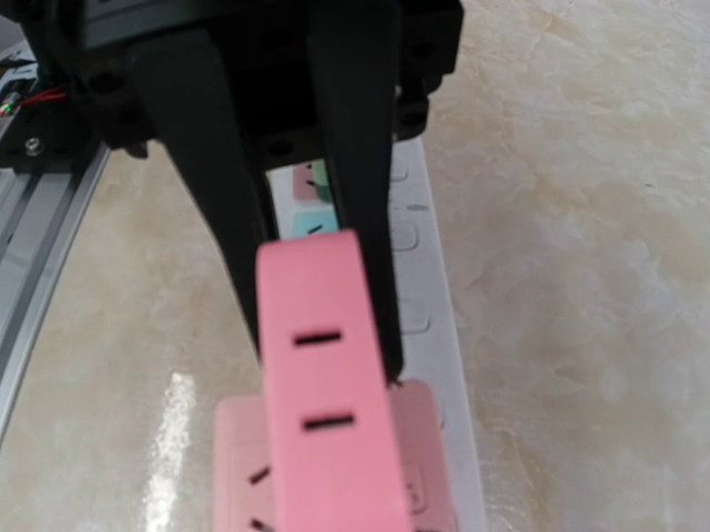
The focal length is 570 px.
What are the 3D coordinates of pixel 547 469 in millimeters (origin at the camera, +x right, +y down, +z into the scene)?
(82, 84, 219)

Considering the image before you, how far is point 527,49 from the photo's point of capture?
0.391 metres

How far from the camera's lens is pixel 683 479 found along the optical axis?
0.212 m

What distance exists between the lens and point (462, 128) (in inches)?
13.36

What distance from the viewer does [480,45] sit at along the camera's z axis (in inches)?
15.47

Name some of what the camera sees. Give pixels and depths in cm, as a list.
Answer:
- plug [327,421]: 7.3 cm
- pink block [239,454]: 13.6 cm

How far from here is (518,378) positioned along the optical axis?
243mm

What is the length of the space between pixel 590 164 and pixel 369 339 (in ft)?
0.949

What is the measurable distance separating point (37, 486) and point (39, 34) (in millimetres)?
276

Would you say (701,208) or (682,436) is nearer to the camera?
(682,436)

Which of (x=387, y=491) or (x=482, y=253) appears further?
(x=482, y=253)

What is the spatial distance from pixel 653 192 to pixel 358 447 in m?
0.305

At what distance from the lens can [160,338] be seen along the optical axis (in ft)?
0.847

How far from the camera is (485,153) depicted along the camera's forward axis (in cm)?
32.6

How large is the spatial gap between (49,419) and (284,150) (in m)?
0.173

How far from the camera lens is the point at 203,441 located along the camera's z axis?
229mm

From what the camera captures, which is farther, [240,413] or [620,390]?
[620,390]

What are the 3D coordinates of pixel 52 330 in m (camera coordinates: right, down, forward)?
(-0.148, 0.032, 0.261)
